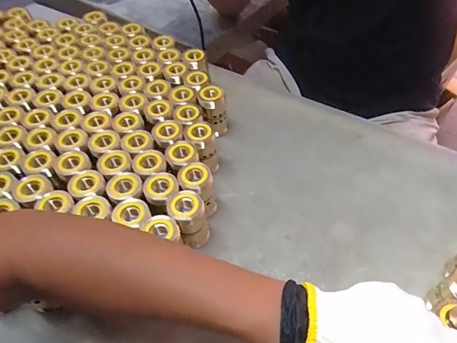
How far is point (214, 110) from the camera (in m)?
0.509
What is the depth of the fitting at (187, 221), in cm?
41.7
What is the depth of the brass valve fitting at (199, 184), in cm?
44.2
